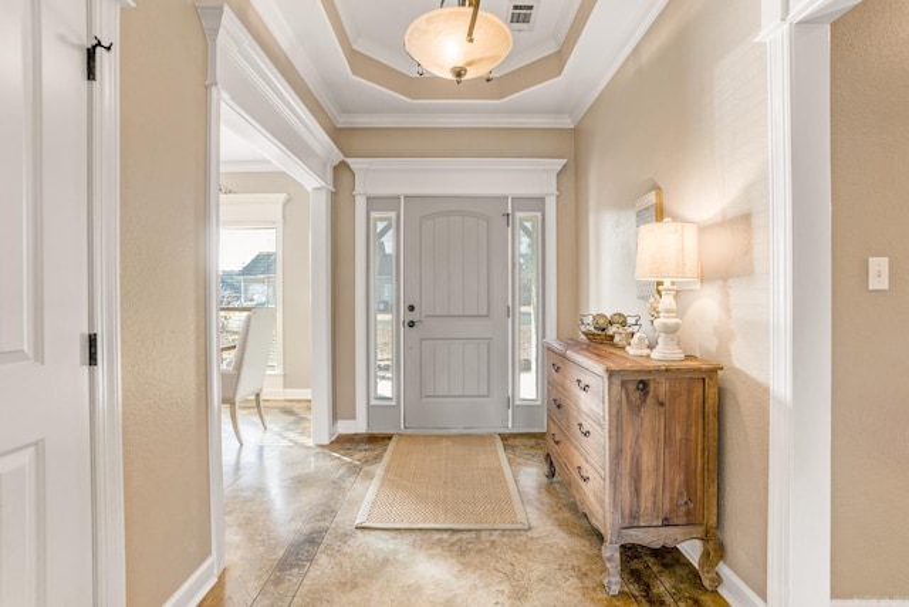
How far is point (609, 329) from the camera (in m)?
2.662
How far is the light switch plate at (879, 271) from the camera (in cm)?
160.7
